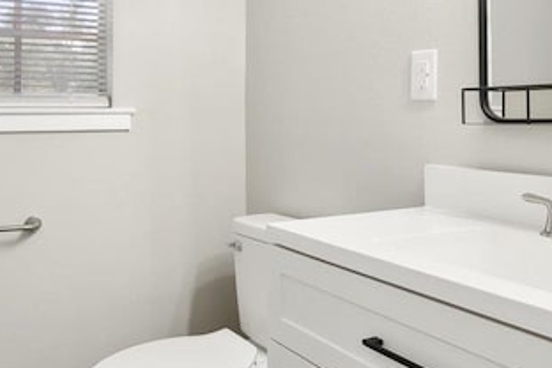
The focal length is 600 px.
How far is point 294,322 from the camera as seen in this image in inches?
48.0

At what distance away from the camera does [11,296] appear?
191 cm

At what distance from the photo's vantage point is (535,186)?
4.16 ft

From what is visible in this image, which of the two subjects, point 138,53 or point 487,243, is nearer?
point 487,243

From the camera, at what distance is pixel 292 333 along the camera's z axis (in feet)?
4.01

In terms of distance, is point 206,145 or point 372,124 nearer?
point 372,124

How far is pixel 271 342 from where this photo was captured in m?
1.30

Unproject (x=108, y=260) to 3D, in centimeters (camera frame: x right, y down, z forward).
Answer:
(-58, 26, 208)

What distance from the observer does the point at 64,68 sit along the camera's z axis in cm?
196

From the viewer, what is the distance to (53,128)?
1.91 metres

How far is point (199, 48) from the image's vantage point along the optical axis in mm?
2188

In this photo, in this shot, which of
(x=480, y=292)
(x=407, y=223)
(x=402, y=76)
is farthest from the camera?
(x=402, y=76)

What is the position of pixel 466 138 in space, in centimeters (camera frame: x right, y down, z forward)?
(45, -11, 147)

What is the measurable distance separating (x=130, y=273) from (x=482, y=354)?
1512 mm

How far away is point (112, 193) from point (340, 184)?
0.79 m

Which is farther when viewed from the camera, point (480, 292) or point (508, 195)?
point (508, 195)

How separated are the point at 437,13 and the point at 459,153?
13.9 inches

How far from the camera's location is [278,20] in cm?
208

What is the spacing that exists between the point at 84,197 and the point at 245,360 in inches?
30.0

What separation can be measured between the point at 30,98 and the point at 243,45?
81 centimetres

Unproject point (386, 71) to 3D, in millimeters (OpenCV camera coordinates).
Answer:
(306, -315, 1667)

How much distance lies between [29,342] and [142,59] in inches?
39.5

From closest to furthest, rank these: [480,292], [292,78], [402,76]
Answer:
[480,292], [402,76], [292,78]
